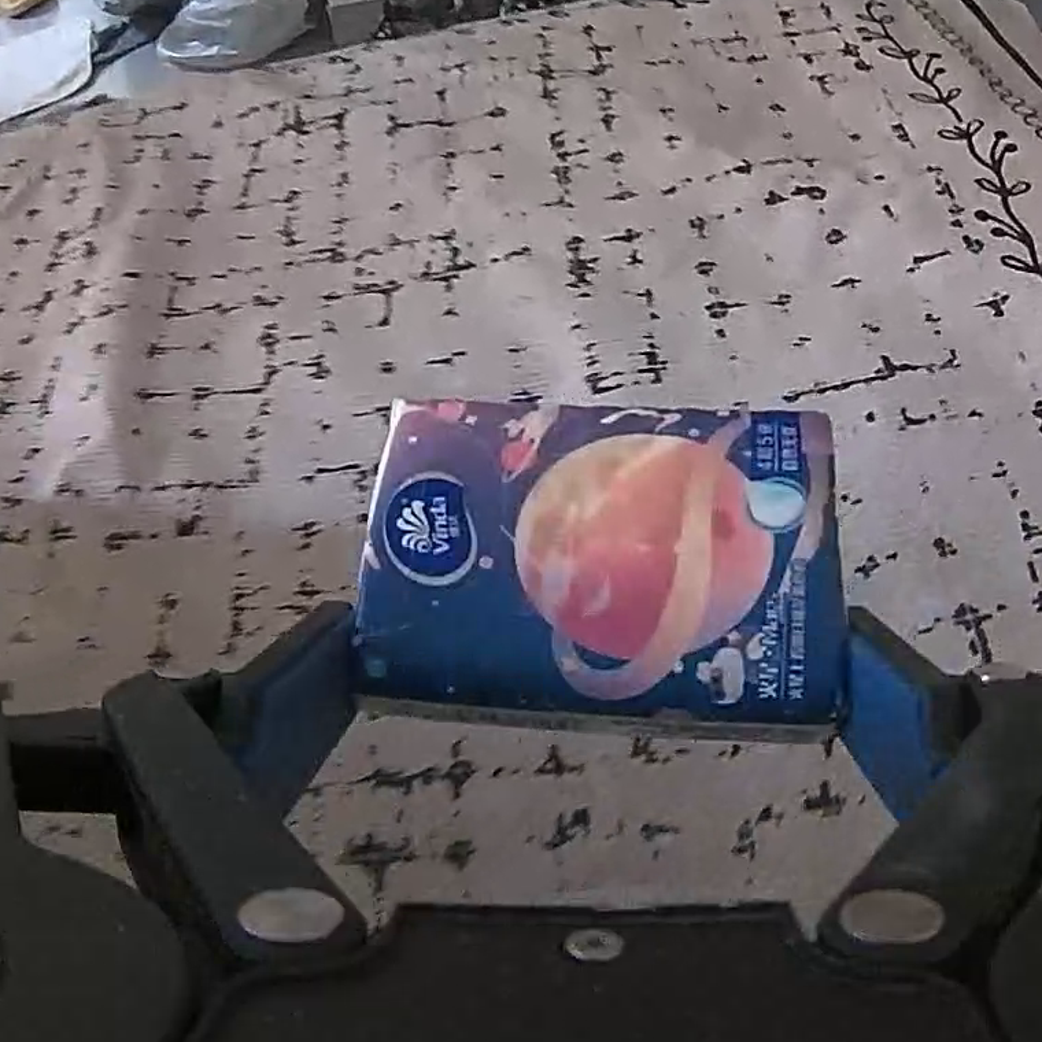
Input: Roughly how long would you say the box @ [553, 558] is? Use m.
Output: 0.063
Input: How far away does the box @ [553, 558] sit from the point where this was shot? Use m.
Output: 0.131
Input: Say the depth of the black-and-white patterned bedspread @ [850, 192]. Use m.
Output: 0.336
